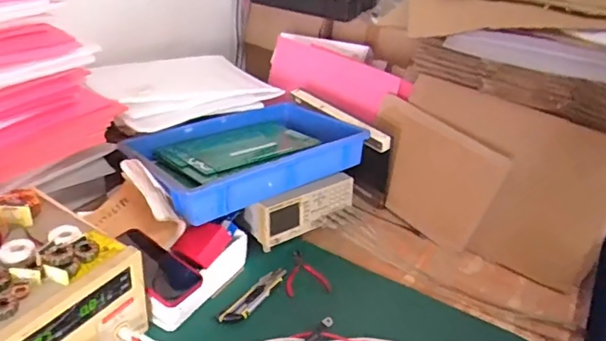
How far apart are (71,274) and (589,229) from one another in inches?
35.10

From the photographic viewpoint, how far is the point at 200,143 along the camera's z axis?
1.018 metres

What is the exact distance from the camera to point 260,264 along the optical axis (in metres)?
0.932

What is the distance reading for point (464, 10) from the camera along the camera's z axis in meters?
1.117

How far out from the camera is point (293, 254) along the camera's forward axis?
96.0cm

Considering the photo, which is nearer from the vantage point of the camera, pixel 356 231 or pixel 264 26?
pixel 356 231

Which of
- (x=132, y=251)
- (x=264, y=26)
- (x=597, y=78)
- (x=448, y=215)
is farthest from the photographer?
(x=264, y=26)

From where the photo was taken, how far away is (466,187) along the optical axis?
1015mm

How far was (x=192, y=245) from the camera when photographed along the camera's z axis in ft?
2.771

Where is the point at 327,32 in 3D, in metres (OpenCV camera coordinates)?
(0.075, -0.416, 1.484)

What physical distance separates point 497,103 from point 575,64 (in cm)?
16.8

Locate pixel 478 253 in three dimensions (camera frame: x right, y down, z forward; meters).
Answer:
(0.366, 0.173, 1.020)

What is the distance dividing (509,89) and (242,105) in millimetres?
574

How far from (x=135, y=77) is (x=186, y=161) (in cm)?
35.8

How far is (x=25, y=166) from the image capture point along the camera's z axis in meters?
0.803

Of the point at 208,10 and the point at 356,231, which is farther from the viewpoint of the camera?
the point at 208,10

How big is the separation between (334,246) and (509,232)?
1.161ft

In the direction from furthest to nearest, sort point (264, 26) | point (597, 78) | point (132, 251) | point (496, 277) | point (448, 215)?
point (264, 26)
point (448, 215)
point (496, 277)
point (597, 78)
point (132, 251)

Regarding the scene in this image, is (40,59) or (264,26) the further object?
(264,26)

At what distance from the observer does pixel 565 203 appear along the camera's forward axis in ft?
3.083

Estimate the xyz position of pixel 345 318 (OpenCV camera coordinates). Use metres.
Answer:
(0.075, 0.260, 0.860)

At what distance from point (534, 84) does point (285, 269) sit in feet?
1.971

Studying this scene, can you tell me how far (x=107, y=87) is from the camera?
43.56 inches
